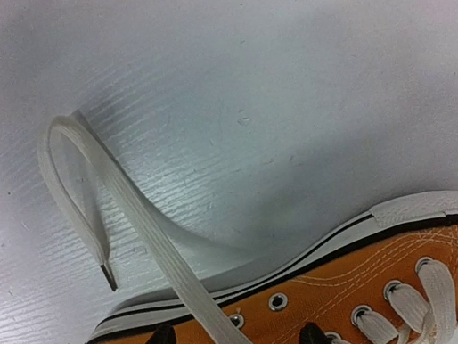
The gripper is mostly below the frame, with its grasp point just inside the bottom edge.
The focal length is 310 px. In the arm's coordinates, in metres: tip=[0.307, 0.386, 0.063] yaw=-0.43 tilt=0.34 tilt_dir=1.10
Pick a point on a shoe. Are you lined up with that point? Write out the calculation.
Shoe: pixel (390, 282)
Where the gripper would land: (242, 290)
Offset right in the picture ≈ 0.061 m
Offset up in the picture ≈ 0.007 m
Picture right, in the arm's axes = (cos(yaw), sin(yaw)) = (cos(-0.43), sin(-0.43)) = (0.909, -0.417)
Picture up, in the arm's axes = (-sin(yaw), cos(yaw)) = (0.417, 0.909)
Move = offset right × picture right + offset up × picture up = 0.061 × (0.909, -0.417) + 0.007 × (0.417, 0.909) = (0.058, -0.019) m
New position = tip + move = (0.307, 0.386) + (0.058, -0.019) = (0.365, 0.367) m
Length of the move = √(0.058² + (-0.019)²) = 0.061 m
Lined up (within 0.02 m)? 0.061 ≥ 0.02, so no
